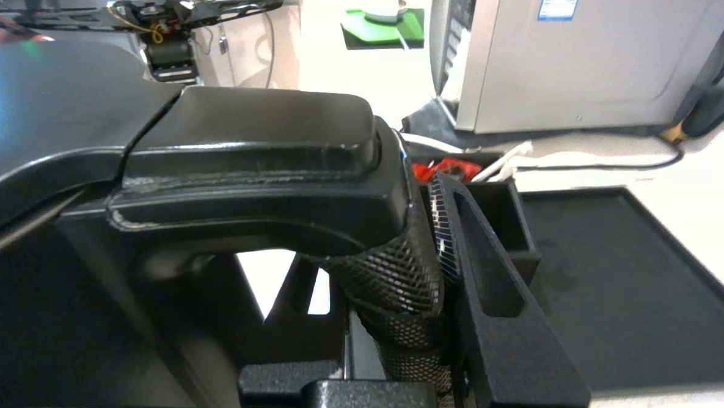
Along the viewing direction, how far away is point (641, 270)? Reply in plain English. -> Point (641, 270) is at a depth of 38.8 centimeters.
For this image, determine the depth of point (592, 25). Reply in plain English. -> From the lens, point (592, 25) is about 47.7 centimeters away.
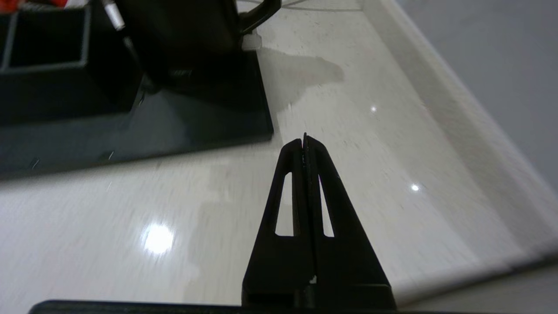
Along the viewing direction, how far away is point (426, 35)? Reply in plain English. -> Point (426, 35) is at a depth of 33.1 centimeters.
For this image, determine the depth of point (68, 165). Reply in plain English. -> From the lens, point (68, 165) is about 28.5 centimeters away.
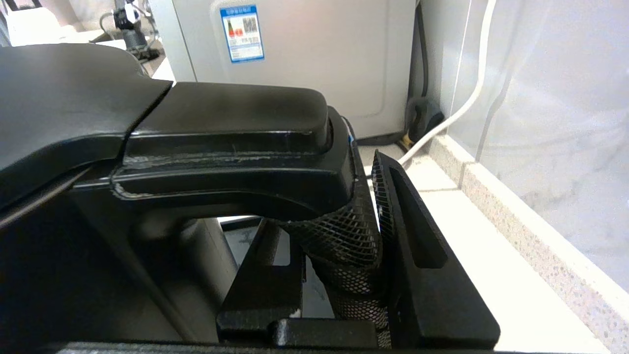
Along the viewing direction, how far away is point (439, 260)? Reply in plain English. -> Point (439, 260) is at a depth of 7.8 centimeters.
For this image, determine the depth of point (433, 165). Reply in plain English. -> From the lens, point (433, 165) is about 49.0 centimeters away.
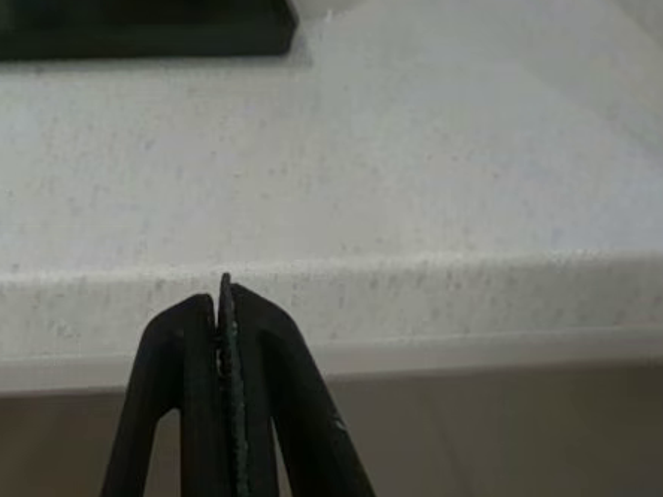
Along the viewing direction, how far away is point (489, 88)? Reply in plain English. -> Point (489, 88) is at a depth of 47.7 centimeters.
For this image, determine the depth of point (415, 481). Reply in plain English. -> From the lens, point (415, 481) is about 78.9 centimeters away.
